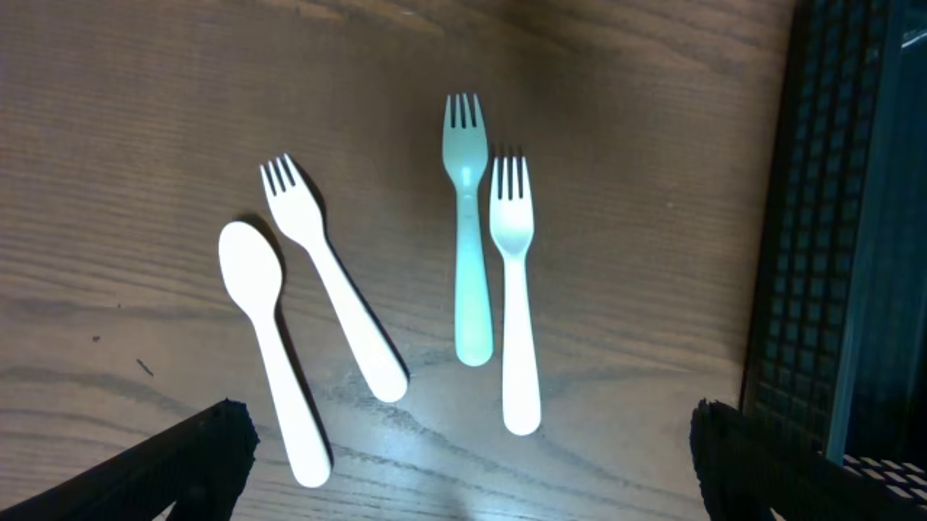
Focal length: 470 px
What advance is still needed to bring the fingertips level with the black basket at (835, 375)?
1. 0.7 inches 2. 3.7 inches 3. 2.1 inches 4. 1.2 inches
2
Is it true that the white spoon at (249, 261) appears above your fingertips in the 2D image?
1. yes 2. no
1
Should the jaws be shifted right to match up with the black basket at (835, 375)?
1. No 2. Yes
2
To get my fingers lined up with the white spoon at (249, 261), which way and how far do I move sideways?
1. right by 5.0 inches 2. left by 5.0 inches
2
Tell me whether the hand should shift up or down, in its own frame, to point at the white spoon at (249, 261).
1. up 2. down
2
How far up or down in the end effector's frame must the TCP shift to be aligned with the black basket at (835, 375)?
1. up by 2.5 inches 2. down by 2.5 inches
2
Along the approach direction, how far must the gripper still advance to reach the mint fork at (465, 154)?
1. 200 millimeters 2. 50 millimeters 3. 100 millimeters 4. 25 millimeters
1
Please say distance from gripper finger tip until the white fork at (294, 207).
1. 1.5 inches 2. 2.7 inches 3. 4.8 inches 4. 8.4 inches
4
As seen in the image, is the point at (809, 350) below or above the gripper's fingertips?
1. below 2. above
2
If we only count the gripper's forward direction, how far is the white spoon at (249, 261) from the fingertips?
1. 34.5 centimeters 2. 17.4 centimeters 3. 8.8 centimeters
2
